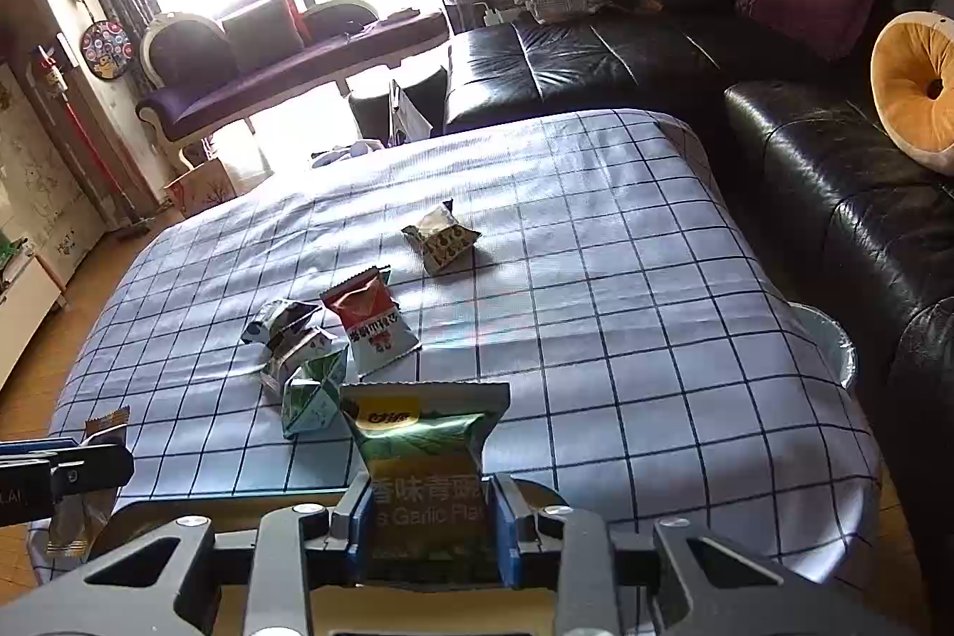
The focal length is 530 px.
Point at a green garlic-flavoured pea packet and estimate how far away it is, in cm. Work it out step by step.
Pixel: (427, 460)
Endpoints: (424, 383), (424, 583)
Apparent span = 583 - 383 = 200 px
Real span: about 5.1 cm
Distance from the camera = focal length * real span / apparent span = 530 * 5.1 / 200 = 13.5 cm
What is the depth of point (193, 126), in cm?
236.2
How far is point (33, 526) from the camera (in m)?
0.36
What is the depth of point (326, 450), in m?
0.33
